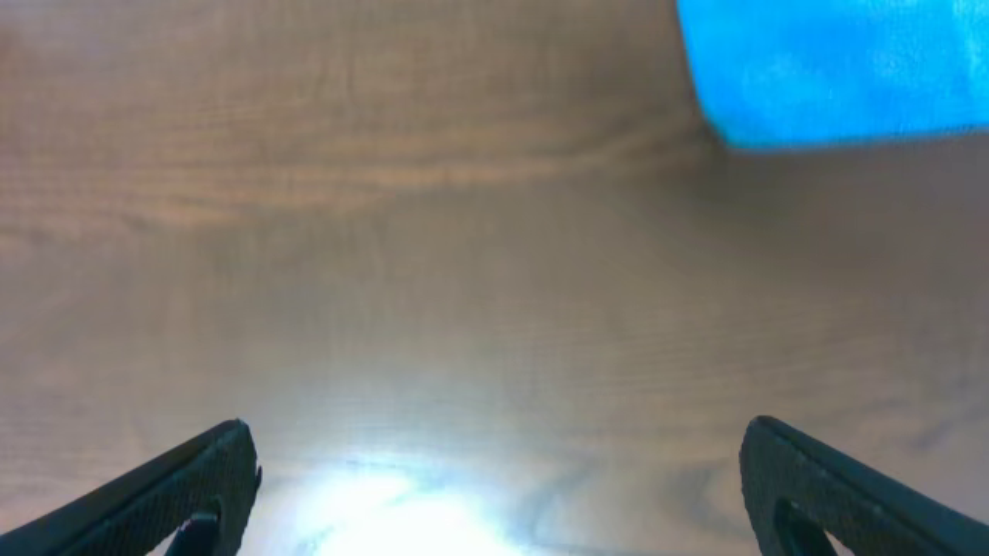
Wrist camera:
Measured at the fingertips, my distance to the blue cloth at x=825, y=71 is 343 mm.
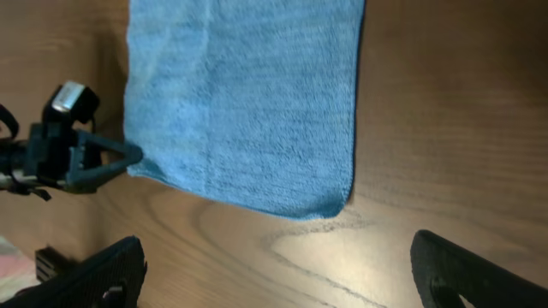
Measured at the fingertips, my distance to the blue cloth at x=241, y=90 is 190 mm.
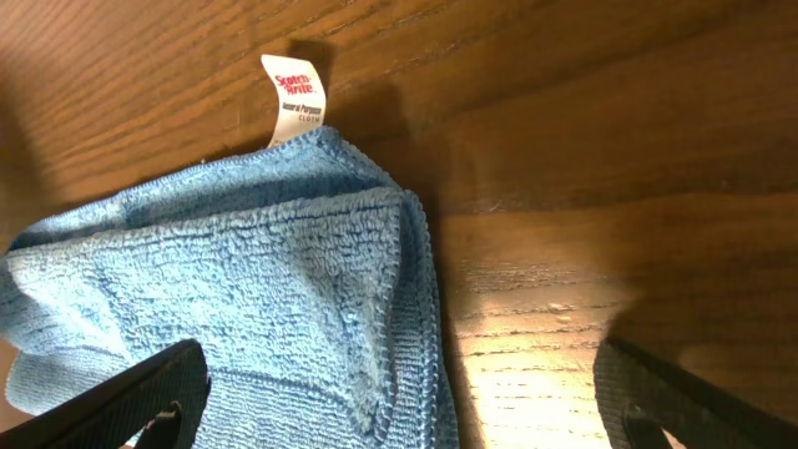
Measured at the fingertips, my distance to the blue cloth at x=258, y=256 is 52 mm.
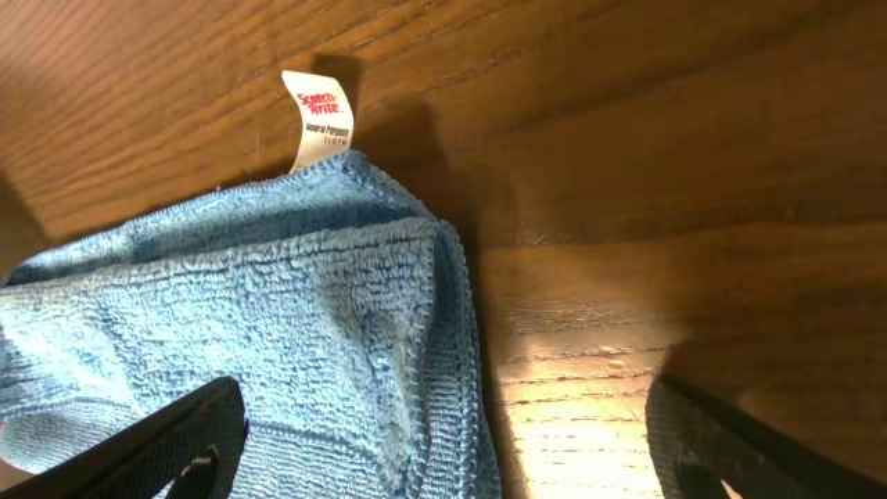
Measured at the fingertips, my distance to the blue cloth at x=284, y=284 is 55 mm.
